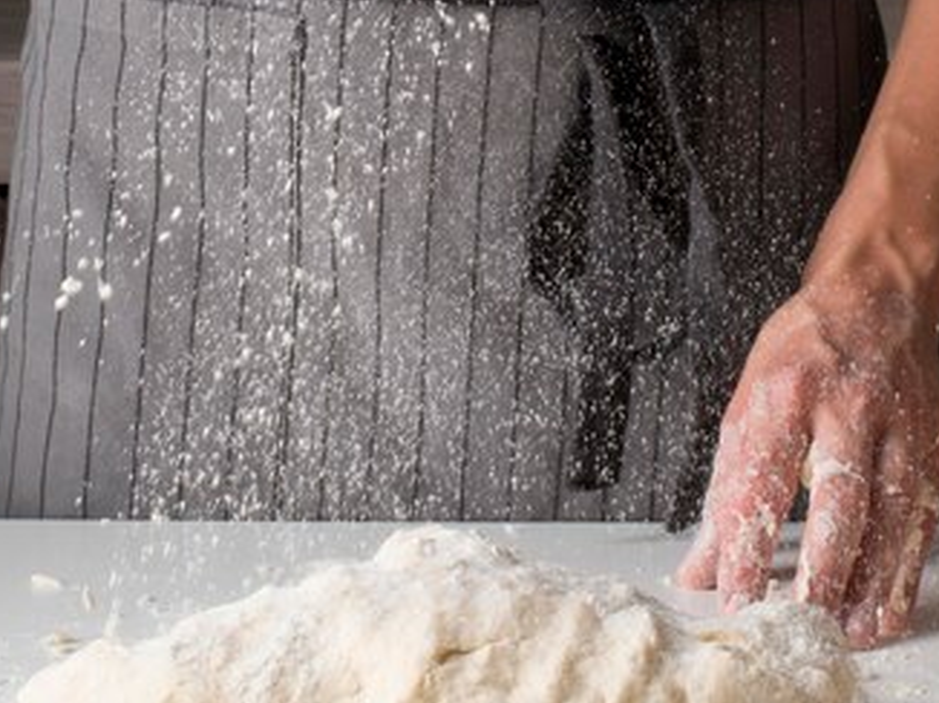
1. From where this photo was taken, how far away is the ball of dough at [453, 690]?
The depth of the ball of dough at [453, 690] is 63.6 in.
